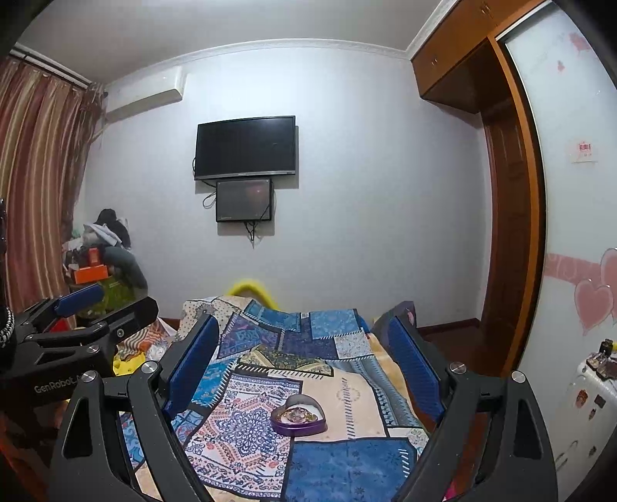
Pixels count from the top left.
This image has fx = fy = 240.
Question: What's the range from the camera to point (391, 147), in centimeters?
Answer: About 158 cm from the camera.

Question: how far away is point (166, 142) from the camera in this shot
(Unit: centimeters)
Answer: 154 cm from the camera.

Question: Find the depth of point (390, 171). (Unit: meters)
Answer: Its depth is about 1.60 m.

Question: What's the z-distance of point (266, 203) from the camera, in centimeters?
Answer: It's about 155 cm away.

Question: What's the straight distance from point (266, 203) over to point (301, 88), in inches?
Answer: Approximately 38 in.

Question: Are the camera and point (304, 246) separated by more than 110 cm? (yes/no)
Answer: Yes.

